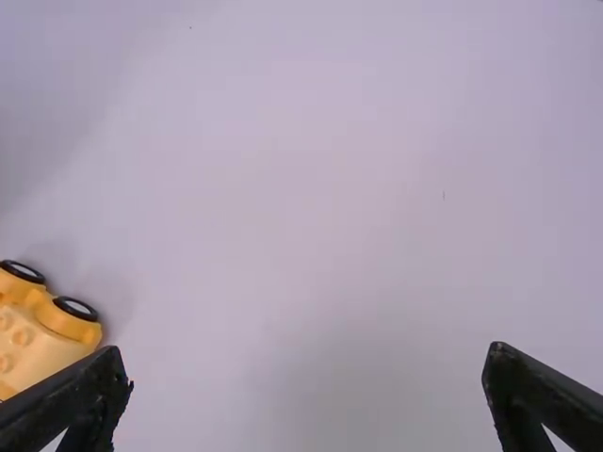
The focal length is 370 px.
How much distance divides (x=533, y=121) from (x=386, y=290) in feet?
0.532

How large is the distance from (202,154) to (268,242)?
8.4 centimetres

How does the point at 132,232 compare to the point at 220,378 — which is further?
the point at 132,232

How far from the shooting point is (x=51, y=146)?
28.1 centimetres

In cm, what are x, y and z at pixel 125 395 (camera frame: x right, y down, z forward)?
(-4.7, 4.4, 9.8)

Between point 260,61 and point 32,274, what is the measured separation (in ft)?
0.731

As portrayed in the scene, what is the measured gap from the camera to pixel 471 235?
0.239 meters

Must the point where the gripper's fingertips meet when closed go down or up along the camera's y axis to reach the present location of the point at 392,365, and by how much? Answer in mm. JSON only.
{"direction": "down", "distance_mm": 47}

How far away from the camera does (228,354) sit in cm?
23.0

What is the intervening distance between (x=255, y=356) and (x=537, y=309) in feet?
0.575

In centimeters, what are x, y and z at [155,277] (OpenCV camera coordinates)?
(-9.8, 3.1, 24.7)

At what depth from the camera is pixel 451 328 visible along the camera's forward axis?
8.84 inches

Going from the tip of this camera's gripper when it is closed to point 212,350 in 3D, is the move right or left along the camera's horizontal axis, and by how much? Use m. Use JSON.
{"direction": "left", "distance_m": 0.057}

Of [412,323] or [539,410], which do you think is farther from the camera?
[412,323]

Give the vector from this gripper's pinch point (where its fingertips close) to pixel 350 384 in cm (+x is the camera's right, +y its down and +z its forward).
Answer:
(2.8, 5.7, 12.5)

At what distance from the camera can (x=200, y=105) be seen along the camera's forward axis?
282 millimetres

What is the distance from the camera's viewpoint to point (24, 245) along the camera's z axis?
260mm

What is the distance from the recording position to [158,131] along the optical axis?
278 millimetres

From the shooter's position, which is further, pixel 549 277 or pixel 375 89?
pixel 375 89

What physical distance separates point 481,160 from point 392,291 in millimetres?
112

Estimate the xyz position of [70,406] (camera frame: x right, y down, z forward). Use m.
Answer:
(-0.047, 0.036, 0.074)

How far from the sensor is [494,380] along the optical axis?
0.293 ft

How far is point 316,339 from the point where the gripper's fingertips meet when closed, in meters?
0.138

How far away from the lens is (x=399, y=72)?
0.278 meters

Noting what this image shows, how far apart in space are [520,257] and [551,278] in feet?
0.071

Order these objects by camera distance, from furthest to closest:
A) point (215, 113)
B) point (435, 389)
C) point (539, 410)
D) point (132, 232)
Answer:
point (215, 113), point (132, 232), point (435, 389), point (539, 410)

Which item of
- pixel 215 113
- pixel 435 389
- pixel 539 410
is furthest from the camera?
pixel 215 113
